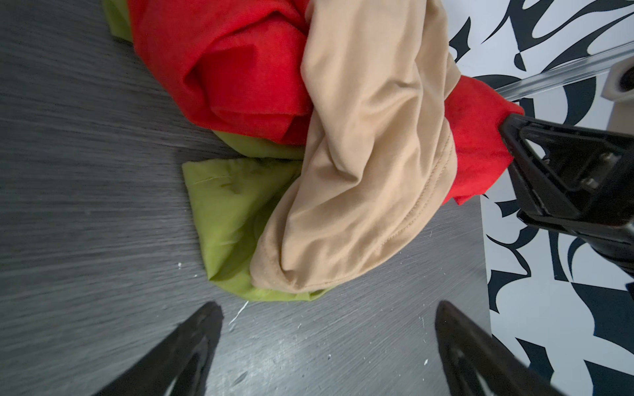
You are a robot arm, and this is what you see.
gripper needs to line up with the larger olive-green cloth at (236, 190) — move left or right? Left
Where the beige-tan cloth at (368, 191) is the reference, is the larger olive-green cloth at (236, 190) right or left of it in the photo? Left
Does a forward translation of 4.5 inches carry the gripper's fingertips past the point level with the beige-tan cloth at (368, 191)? Yes
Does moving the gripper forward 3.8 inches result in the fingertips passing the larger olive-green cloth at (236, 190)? Yes
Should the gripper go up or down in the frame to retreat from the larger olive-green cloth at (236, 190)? Down
